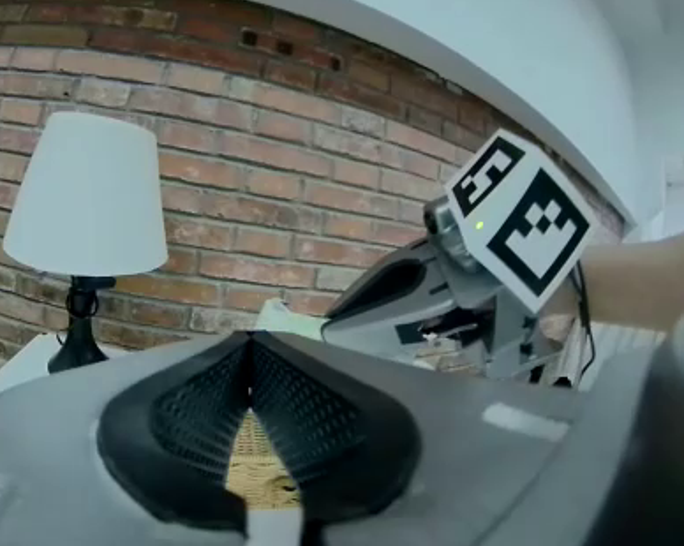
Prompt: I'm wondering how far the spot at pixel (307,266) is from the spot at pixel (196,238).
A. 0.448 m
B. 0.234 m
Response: B

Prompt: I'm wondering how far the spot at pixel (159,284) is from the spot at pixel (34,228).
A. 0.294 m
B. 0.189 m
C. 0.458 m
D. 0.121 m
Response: A

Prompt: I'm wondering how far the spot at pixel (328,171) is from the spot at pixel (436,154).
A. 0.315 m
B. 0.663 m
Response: A

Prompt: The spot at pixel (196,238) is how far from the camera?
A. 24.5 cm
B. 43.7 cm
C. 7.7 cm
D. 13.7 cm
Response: B

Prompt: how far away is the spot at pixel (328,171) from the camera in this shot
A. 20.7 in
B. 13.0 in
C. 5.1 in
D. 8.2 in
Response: A

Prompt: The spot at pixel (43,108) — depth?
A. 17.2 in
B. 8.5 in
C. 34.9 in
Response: B

